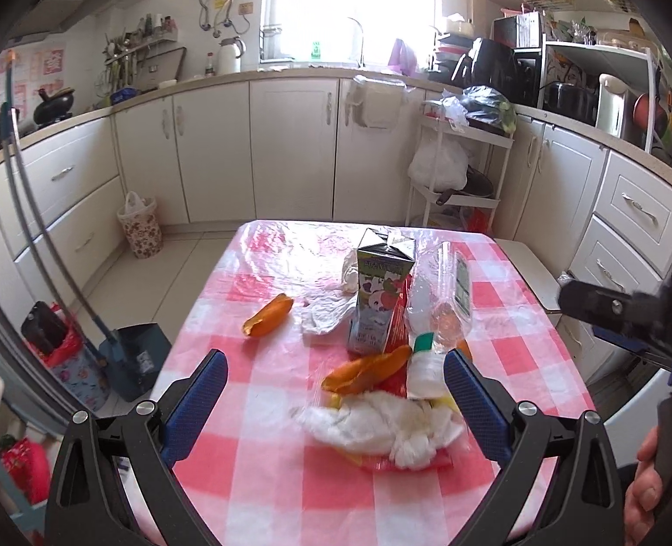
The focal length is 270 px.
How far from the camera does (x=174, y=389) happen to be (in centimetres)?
7.4

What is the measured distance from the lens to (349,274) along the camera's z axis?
1.120ft

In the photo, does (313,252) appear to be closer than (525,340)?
No

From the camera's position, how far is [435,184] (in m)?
0.915

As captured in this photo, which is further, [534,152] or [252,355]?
[534,152]

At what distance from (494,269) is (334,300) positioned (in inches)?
11.27

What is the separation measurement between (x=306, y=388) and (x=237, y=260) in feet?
0.759

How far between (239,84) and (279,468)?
1198mm

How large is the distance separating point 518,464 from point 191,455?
0.229 metres

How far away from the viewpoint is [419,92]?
0.881m

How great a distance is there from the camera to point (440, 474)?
16.4 cm

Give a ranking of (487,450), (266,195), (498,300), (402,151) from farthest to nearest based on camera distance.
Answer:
(266,195) > (402,151) > (498,300) > (487,450)

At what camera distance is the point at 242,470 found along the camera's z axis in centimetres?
16.0

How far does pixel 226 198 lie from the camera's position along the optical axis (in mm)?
1161

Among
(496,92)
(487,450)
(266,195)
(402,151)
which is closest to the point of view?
(487,450)

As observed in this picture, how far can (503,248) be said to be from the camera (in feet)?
2.640

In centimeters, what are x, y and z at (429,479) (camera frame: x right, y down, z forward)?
(7.7, 16.8, 16.1)

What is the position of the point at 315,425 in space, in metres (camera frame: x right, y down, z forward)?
(-0.016, 0.126, 0.197)

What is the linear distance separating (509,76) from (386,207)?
3.119ft

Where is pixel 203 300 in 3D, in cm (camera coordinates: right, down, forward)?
(-17.0, 3.5, 31.5)

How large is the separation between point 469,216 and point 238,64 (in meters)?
1.460

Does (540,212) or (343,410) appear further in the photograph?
(540,212)

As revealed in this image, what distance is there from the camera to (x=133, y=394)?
0.530m
